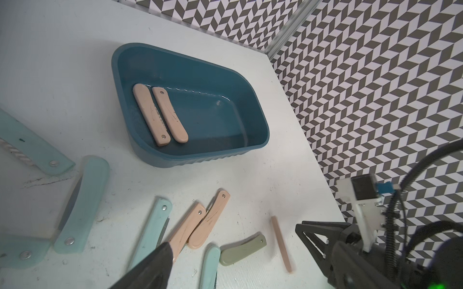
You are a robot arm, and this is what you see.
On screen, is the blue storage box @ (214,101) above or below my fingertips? Above.
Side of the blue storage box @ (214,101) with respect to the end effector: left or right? Left.
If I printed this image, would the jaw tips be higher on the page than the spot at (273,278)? Yes.
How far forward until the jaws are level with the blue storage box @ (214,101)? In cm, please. 31.9 cm.
